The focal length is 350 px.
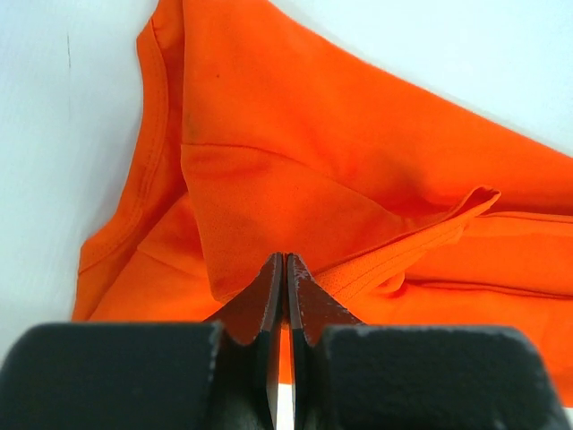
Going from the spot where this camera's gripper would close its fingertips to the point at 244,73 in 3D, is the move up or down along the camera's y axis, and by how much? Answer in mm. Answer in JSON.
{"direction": "up", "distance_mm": 106}

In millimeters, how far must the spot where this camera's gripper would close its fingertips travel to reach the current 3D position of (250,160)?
87

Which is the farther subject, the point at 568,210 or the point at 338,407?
the point at 568,210

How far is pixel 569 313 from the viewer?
297 mm

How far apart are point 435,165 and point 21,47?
0.261 m

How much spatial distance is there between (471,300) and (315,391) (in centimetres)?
26.6

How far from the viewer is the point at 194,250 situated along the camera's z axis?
21.6 cm

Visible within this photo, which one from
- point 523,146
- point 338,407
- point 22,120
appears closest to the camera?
point 338,407

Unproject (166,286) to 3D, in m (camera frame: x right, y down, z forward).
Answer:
(-0.073, 0.040, 0.219)

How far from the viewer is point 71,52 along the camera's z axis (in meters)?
0.195

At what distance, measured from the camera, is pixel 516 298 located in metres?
0.279

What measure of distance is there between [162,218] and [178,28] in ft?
0.363

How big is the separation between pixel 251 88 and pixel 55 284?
17.0cm

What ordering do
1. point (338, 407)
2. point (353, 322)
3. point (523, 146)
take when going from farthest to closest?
1. point (523, 146)
2. point (353, 322)
3. point (338, 407)

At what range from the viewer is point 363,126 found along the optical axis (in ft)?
0.770

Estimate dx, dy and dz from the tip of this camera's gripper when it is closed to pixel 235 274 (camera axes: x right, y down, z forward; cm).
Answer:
(-2.7, 1.3, 5.5)

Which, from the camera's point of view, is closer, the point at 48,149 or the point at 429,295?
the point at 48,149

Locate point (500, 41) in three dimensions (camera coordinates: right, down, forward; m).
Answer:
(0.157, -0.130, 0.249)

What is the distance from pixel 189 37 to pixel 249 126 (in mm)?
59

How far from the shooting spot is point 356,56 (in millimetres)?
228

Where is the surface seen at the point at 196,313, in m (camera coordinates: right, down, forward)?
(-0.057, 0.060, 0.228)

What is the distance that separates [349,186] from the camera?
0.240 metres

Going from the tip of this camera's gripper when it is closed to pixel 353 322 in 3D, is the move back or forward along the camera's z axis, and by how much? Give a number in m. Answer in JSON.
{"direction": "back", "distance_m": 0.072}

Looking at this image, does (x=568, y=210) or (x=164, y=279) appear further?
(x=568, y=210)

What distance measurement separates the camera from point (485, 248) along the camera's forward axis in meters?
0.267

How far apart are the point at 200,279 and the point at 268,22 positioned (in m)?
0.160

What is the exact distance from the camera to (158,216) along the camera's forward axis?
0.714 feet
